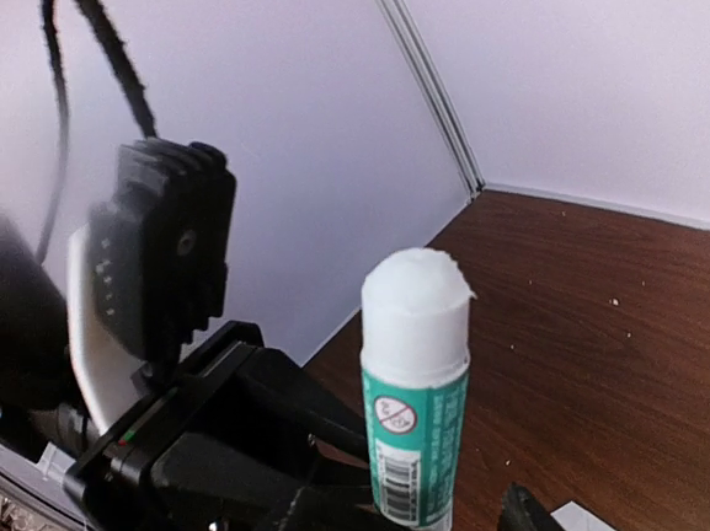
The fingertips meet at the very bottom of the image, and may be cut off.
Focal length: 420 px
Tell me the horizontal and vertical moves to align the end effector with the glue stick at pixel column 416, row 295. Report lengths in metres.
0.001m right and 0.056m up, roughly.
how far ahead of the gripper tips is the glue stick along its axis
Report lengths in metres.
The glue stick: 0.005m.
